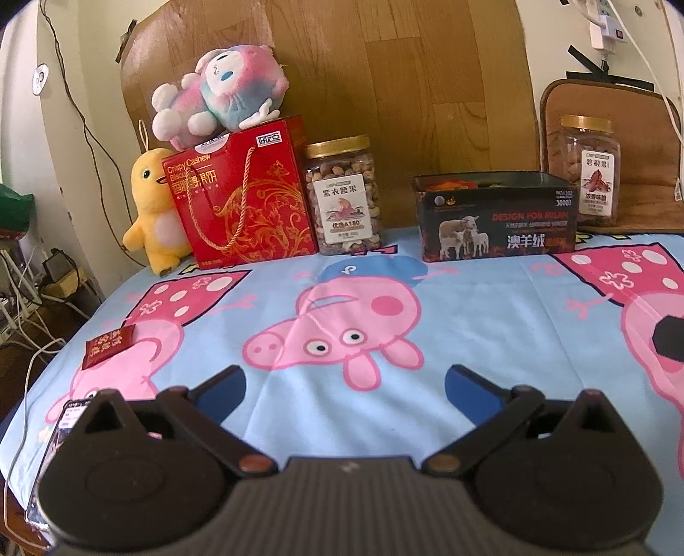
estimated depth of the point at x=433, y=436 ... 0.17 meters
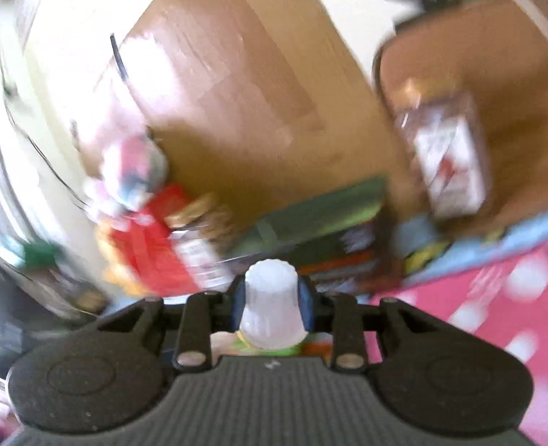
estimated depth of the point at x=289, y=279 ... 0.13 meters
